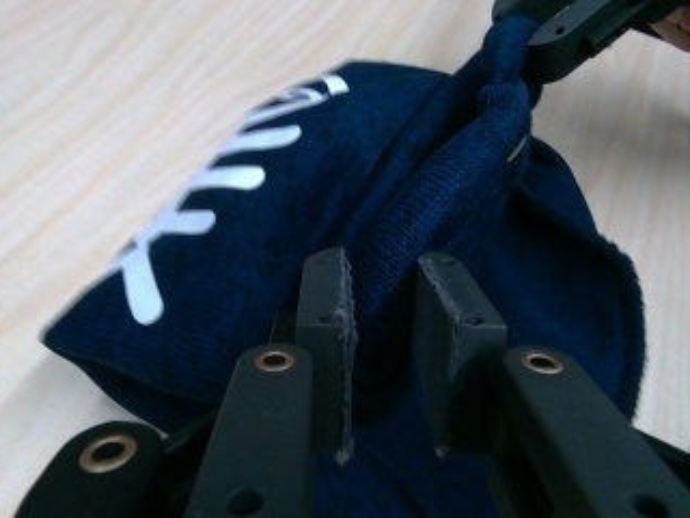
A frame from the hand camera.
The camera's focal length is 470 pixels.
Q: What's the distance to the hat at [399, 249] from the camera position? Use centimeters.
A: 9.7
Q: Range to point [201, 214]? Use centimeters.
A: 14.1
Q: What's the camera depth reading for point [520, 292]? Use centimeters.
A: 20.8
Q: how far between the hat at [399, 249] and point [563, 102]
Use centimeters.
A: 26.1
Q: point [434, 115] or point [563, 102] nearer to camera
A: point [434, 115]
